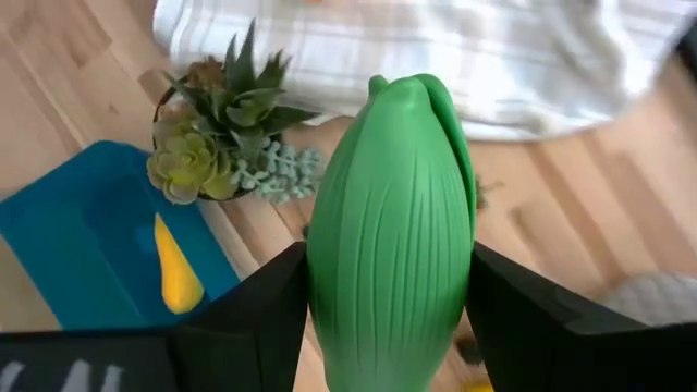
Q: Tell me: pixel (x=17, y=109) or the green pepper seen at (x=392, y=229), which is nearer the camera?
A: the green pepper seen at (x=392, y=229)
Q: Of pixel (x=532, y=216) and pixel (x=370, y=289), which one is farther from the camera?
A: pixel (x=532, y=216)
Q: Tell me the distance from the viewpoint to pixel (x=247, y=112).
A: about 23.0 centimetres
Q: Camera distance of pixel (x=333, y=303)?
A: about 8.3 centimetres
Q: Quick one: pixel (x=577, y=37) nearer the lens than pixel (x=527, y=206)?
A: yep
